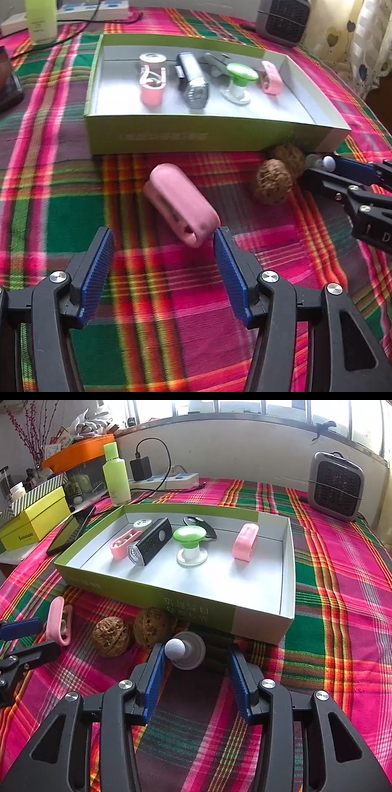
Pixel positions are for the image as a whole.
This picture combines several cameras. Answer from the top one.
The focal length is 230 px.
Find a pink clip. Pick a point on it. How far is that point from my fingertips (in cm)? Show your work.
Where the fingertips would meet: pixel (162, 233), depth ≈ 13.1 cm
Pink clip: pixel (182, 206), depth ≈ 11.7 cm
Ahead = object depth - fingertip depth = 11.7 - 13.1 = -1.4 cm
Right of the fingertips ≈ 1.0 cm
Down from the fingertips ≈ -1.8 cm
Straight-line distance = √(ahead² + right² + down²) = √((-1.4)² + 1.0² + (-1.8)²) = 2.5 cm
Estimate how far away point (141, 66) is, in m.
0.21
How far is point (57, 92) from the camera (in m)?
0.20
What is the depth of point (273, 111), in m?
0.22
